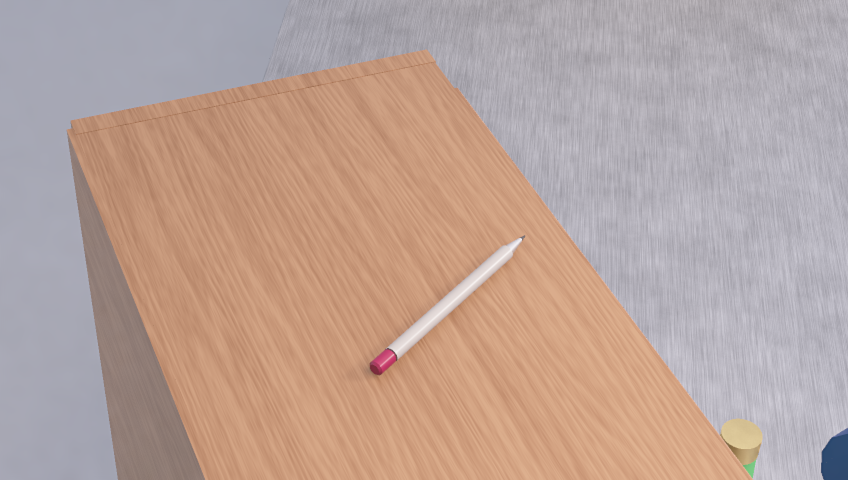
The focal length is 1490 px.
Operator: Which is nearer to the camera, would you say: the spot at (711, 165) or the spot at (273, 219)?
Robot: the spot at (273, 219)
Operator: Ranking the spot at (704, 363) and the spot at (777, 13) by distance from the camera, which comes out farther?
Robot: the spot at (777, 13)
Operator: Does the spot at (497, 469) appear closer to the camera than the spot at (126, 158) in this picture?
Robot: yes
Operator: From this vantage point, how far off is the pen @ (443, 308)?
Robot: ~0.672 metres
